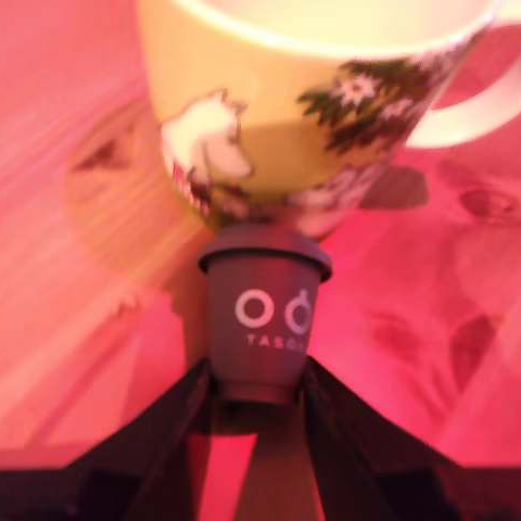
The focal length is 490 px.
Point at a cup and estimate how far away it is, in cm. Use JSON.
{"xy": [287, 100], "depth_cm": 10.0}
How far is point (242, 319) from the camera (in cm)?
11.9
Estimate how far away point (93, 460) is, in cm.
8.3
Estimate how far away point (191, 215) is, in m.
0.165
